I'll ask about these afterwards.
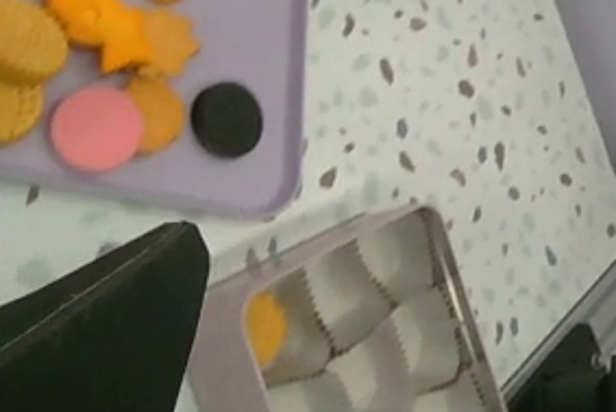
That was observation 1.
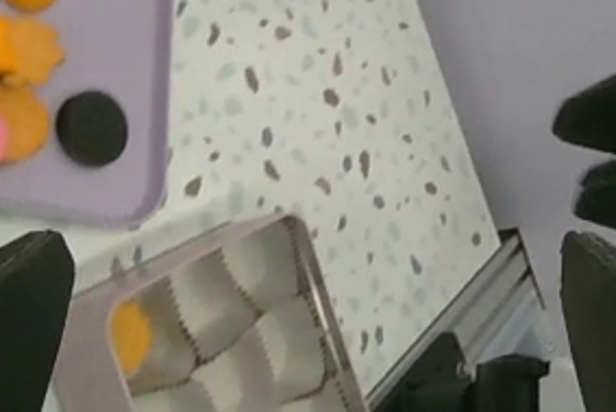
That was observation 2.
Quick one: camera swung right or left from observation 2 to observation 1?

left

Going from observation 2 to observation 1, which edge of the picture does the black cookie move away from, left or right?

left

